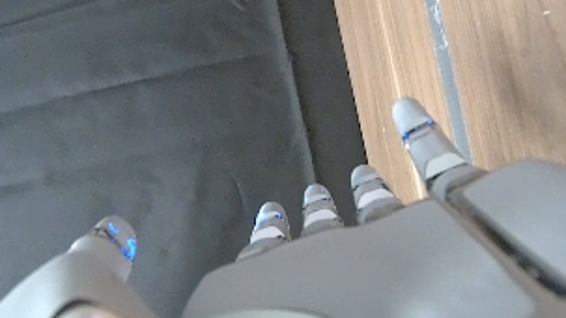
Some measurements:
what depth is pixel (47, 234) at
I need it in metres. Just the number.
0.489
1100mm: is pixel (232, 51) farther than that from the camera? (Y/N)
N
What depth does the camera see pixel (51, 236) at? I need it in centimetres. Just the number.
48.9
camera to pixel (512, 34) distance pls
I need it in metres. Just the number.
0.196
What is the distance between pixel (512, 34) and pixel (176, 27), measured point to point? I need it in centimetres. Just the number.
39.5
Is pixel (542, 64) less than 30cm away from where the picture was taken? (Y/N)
Y
